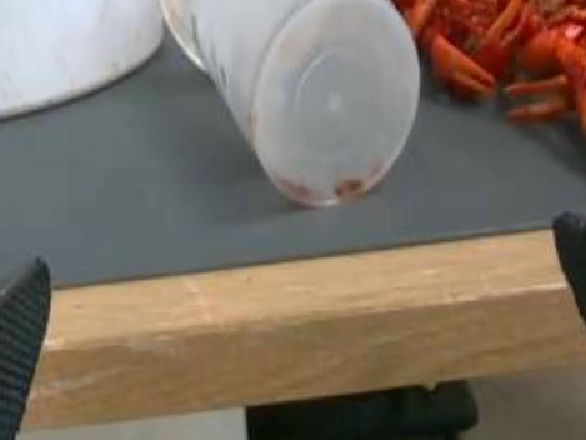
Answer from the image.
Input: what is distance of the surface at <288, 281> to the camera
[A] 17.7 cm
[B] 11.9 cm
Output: A
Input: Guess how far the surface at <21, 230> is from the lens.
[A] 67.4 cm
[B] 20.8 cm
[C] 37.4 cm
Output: B
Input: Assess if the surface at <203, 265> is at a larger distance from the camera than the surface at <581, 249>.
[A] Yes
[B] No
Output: A
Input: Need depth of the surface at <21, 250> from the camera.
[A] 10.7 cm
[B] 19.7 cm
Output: B
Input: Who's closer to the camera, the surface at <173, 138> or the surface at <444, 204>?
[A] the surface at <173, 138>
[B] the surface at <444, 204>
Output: B
